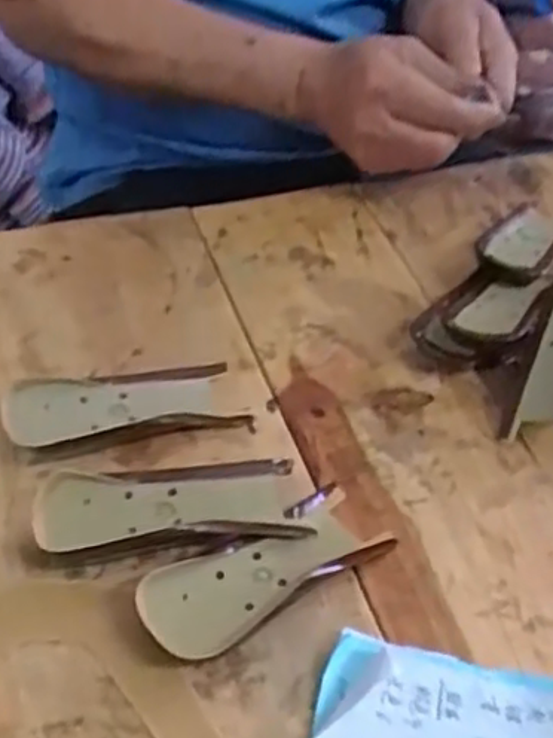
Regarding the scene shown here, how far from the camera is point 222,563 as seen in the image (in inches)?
15.16

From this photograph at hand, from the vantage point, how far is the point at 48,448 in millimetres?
423

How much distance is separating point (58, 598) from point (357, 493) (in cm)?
15.6

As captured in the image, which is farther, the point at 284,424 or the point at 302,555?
the point at 284,424

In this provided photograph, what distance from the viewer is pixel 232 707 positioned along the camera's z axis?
0.351 meters

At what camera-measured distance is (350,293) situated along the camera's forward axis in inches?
22.02

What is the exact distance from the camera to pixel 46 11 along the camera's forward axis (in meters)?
0.672

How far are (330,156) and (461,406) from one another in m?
0.399

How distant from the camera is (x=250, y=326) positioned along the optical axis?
52.7 cm

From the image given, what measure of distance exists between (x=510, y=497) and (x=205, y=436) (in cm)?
16.3

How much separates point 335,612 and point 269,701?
0.172 ft

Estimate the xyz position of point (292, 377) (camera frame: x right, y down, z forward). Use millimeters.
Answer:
(9, 5, 499)

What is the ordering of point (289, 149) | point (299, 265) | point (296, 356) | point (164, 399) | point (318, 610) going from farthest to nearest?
1. point (289, 149)
2. point (299, 265)
3. point (296, 356)
4. point (164, 399)
5. point (318, 610)

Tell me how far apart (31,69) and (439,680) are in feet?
4.769

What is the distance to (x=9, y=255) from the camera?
0.551 meters

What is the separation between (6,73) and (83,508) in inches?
53.29

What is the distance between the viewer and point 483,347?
1.619 ft

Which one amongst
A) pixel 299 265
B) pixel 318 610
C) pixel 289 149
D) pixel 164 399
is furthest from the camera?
pixel 289 149

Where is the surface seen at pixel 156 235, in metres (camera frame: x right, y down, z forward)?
(-0.078, -0.086, 0.575)

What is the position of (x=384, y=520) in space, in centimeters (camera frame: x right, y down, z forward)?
(5.4, 7.5, 42.4)

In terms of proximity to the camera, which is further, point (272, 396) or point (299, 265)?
point (299, 265)

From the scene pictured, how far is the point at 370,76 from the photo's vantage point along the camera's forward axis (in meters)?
0.581

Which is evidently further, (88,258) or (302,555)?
(88,258)
